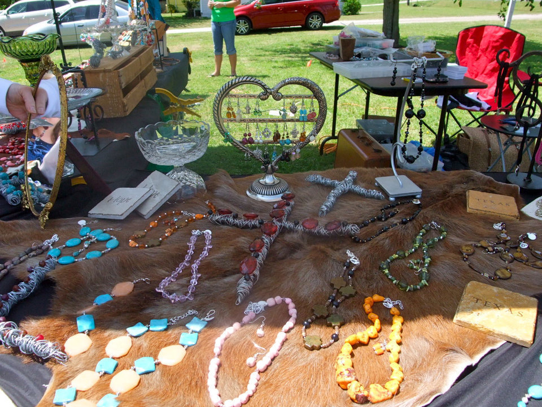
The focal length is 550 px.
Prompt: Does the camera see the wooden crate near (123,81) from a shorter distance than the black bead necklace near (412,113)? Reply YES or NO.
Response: NO

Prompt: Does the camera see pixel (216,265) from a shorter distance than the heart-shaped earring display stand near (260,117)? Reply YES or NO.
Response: YES

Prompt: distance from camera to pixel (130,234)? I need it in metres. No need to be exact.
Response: about 1.30 metres

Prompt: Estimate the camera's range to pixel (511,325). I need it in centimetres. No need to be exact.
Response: about 103 centimetres

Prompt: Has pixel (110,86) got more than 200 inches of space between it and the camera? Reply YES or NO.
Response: NO

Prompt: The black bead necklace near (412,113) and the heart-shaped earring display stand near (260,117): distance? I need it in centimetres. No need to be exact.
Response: about 44 centimetres

